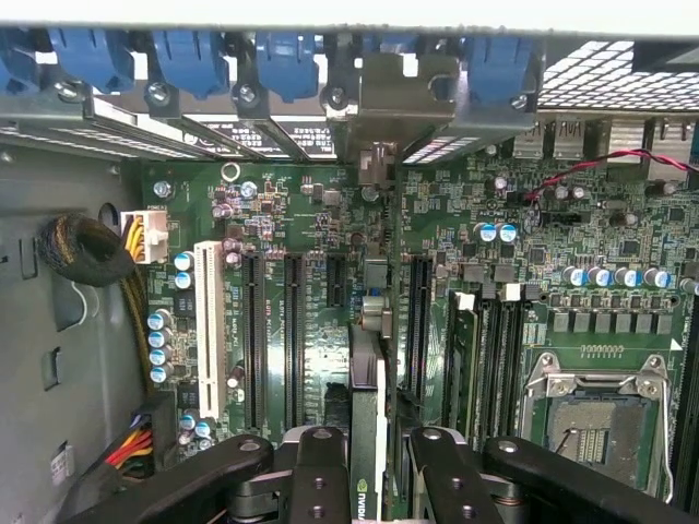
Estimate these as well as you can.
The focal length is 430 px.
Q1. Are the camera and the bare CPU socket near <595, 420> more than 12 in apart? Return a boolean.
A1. False

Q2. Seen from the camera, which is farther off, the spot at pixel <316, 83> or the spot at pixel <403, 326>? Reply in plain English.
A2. Between the spot at pixel <316, 83> and the spot at pixel <403, 326>, the one lying at greater depth is the spot at pixel <403, 326>.

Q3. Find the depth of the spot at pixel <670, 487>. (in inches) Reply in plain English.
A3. The spot at pixel <670, 487> has a depth from the camera of 8.9 in.

